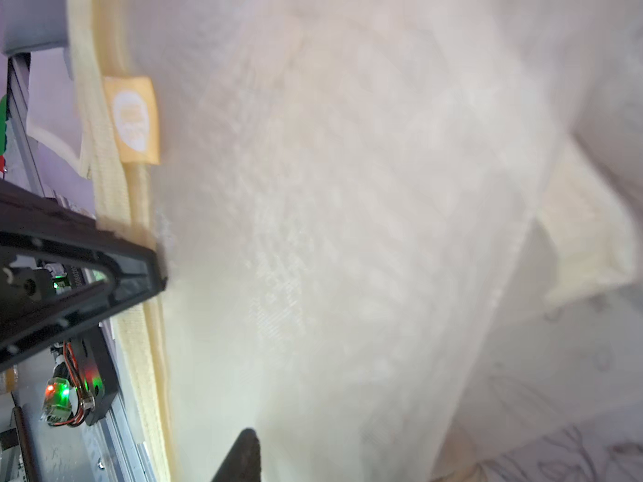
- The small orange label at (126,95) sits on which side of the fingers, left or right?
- Left
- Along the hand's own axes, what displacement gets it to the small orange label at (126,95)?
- Left 5.7 centimetres; up 9.0 centimetres; forward 4.5 centimetres
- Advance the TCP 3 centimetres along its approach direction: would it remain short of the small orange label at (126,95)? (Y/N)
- Y
